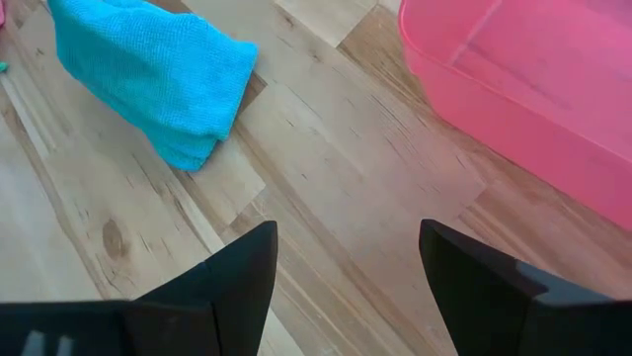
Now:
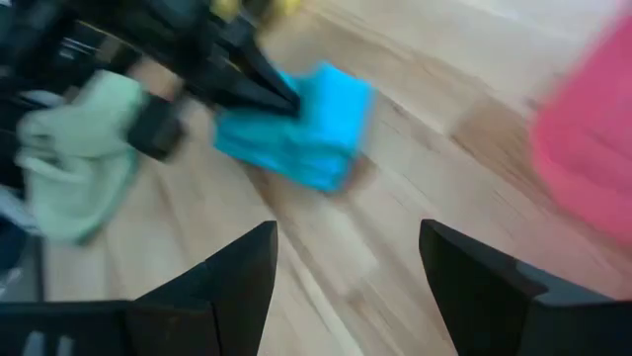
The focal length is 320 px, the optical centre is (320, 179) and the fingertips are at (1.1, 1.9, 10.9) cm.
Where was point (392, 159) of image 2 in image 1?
[283, 75]
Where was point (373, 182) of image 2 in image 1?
[264, 102]
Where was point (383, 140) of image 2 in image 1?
[275, 57]
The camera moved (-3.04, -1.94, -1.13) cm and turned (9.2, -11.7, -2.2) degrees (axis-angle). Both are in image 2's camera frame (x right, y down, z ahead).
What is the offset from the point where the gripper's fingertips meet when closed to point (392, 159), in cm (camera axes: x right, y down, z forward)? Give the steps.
In image 1: (283, 75)
Lens distortion: small
With the camera's turn undone = (283, 75) rotated by (-9.2, 11.7, 2.2) degrees = (352, 130)
Shift in x = 352 − 392 = -40 px
Pixels from centre = 352 − 320 = 32 px
Depth = (focal length × move right − pixels from centre × move ahead) ÷ shift = (320 × (-3.04) − 32 × (-1.13)) ÷ (-40) = (-972.8 − (-36.16)) ÷ (-40) = -936.64 ÷ (-40) = 23.4 cm
Right of the camera = (x − centre x) × depth ÷ focal length = (392 − 320) × 23.4 ÷ 320 = 5.3 cm
Down from the camera = (y − centre y) × depth ÷ focal length = (159 − 179) × 23.4 ÷ 320 = -1.5 cm
Offset = (right, down, depth) − fingertips = (5.3, -1.5, 23.4) − (1.1, 1.9, 10.9) = (4.2, -3.4, 12.5) cm
Would the fingertips close on that exact spot? no
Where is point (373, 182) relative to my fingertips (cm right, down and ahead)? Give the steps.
In image 1: (264, 102)
Lens distortion: small
With the camera's turn undone = (264, 102) rotated by (-9.2, 11.7, 2.2) degrees = (333, 155)
Shift in x = 333 − 373 = -40 px
Pixels from centre = 333 − 320 = 13 px
Depth = (focal length × move right − pixels from centre × move ahead) ÷ shift = (320 × (-3.04) − 13 × (-1.13)) ÷ (-40) = (-972.8 − (-14.69)) ÷ (-40) = -958.11 ÷ (-40) = 24.0 cm
Right of the camera = (x − centre x) × depth ÷ focal length = (373 − 320) × 24.0 ÷ 320 = 4.0 cm
Down from the camera = (y − centre y) × depth ÷ focal length = (182 − 179) × 24.0 ÷ 320 = 0.2 cm
Offset = (right, down, depth) − fingertips = (4.0, 0.2, 24.0) − (1.1, 1.9, 10.9) = (2.9, -1.7, 13.1) cm
Would the fingertips close on that exact spot? no
